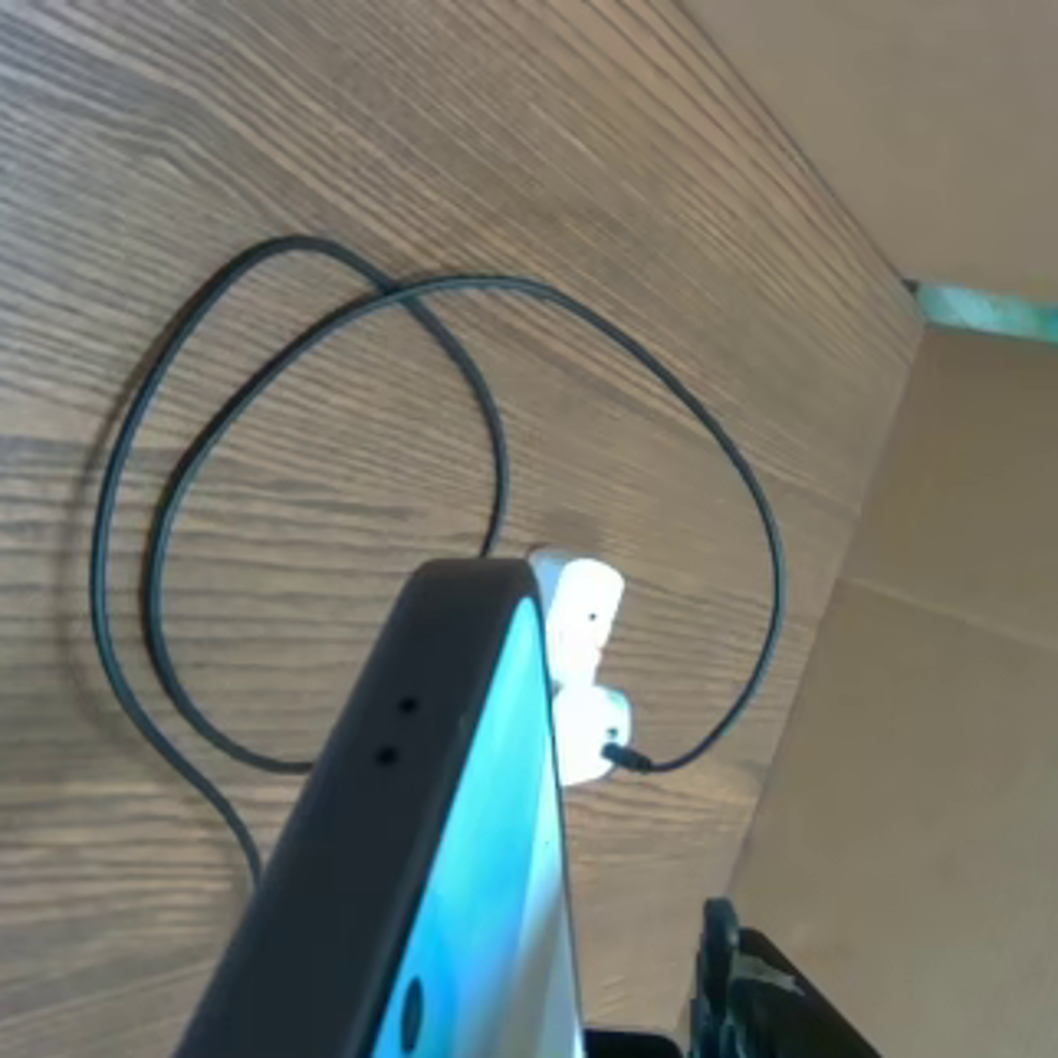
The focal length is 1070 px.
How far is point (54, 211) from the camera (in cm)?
29.9
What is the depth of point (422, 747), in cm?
6.3
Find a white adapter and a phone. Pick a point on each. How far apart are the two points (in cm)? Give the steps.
White adapter: at (579, 579), depth: about 51.5 cm
Phone: at (382, 1049), depth: about 5.1 cm
Gap across the image: about 3.6 cm
Depth gap = 51.5 - 5.1 = 46.4 cm
Distance = sqrt(gap across the image^2 + depth gap^2) = sqrt(3.6^2 + 46.4^2) = 46.5 cm
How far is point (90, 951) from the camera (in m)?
0.39
